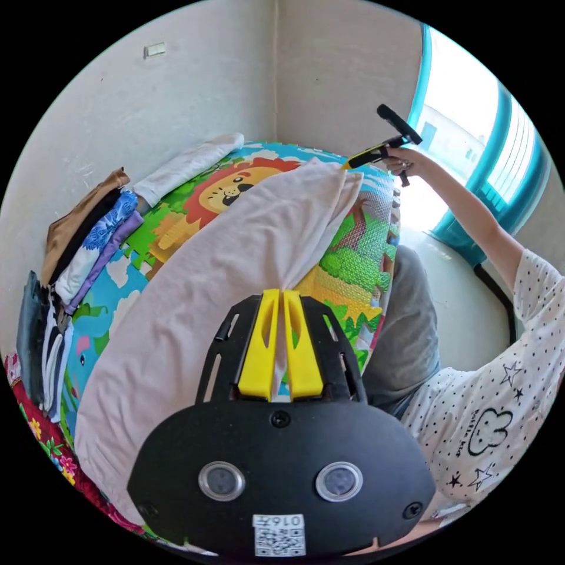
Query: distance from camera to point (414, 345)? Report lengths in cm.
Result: It's 33 centimeters away.
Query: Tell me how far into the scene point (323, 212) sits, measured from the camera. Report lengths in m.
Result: Close to 0.34 meters.
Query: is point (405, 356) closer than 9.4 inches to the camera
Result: Nope.
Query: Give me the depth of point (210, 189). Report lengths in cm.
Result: 43 centimeters or so.
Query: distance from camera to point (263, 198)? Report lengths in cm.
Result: The depth is 35 centimeters.
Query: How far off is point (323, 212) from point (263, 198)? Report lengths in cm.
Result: I'd say 14 centimeters.
